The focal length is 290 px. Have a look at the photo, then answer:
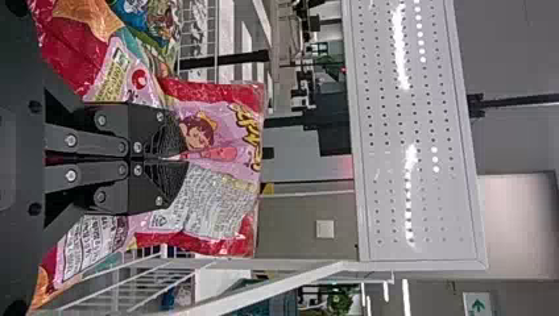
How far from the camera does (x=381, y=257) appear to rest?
1.524ft

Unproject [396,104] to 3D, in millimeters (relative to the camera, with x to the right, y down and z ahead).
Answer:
(197, -92, 502)

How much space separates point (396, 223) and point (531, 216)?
6.514 feet

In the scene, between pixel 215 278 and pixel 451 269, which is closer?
pixel 451 269

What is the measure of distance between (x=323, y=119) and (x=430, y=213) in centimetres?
96.7

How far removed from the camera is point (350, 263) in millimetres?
469

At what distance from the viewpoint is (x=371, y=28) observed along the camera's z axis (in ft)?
1.737

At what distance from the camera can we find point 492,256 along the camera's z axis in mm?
1830

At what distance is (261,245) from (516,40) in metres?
2.488

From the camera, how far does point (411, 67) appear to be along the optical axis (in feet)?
1.670

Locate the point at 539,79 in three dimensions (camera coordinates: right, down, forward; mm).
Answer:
(1789, -540, 1984)

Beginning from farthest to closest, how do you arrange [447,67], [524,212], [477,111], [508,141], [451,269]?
[508,141] > [524,212] > [477,111] > [447,67] > [451,269]

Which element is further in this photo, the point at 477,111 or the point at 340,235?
the point at 340,235

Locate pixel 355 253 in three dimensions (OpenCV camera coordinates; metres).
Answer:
(0.494, 0.669, 1.974)

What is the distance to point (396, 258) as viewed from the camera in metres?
0.461

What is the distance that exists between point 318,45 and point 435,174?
829.8cm

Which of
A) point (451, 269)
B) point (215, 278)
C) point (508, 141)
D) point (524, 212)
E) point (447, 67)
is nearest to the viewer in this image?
point (451, 269)

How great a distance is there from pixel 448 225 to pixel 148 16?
0.563 metres

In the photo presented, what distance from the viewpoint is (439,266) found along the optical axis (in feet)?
1.467

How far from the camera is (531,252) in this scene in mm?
1798

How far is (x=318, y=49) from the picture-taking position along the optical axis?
812.8 cm

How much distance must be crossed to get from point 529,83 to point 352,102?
2.314m

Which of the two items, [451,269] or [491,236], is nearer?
[451,269]
